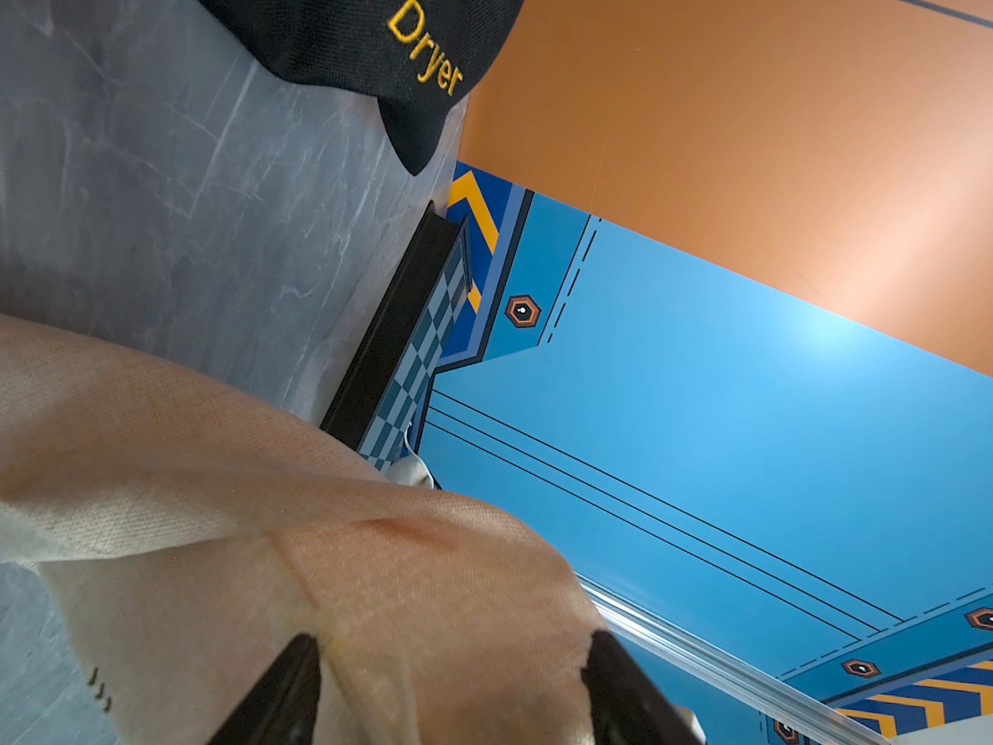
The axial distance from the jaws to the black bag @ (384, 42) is 14.6 centimeters.
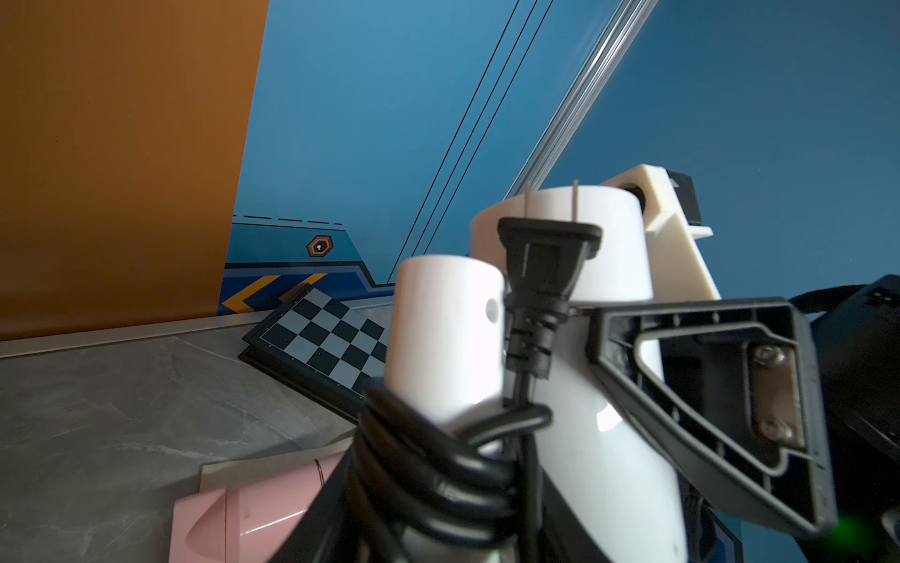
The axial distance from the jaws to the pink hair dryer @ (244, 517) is 9.2 centimeters.
